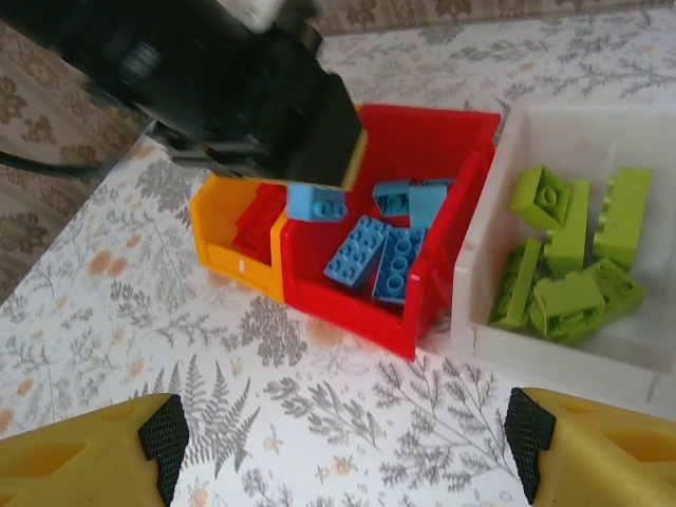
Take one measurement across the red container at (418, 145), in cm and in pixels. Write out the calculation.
Actual size ≈ 18.1 cm
Edge pixels: (348, 330), (411, 108)
Size in pixels = √((411 - 348)² + (330 - 108)²) = 231 px
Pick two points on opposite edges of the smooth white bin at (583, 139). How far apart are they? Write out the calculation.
Actual size ≈ 18.1 cm
Edge pixels: (557, 383), (567, 101)
Size in pixels = √((567 - 557)² + (383 - 101)²) = 282 px
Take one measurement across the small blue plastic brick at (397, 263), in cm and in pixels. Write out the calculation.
Actual size ≈ 6.3 cm
Edge pixels: (386, 301), (408, 228)
Size in pixels = √((408 - 386)² + (301 - 228)²) = 76 px
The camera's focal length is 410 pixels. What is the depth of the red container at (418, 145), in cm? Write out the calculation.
Distance = focal length · actual size / size in pixels = 410 · 18.1 / 231 = 32.1 cm
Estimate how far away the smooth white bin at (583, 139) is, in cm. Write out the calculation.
Distance = focal length · actual size / size in pixels = 410 · 18.1 / 282 = 26.3 cm
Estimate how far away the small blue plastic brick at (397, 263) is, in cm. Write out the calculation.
Distance = focal length · actual size / size in pixels = 410 · 6.3 / 76 = 34.0 cm
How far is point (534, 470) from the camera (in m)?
0.082
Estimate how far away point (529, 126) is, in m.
0.291
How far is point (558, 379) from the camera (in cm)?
23.2
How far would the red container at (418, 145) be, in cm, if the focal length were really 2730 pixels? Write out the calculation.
Distance = focal length · actual size / size in pixels = 2730 · 18.1 / 231 = 213.9 cm
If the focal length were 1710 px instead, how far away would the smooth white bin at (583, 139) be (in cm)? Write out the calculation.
Distance = focal length · actual size / size in pixels = 1710 · 18.1 / 282 = 109.8 cm
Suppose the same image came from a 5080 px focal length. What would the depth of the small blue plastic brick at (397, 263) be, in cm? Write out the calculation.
Distance = focal length · actual size / size in pixels = 5080 · 6.3 / 76 = 421.1 cm
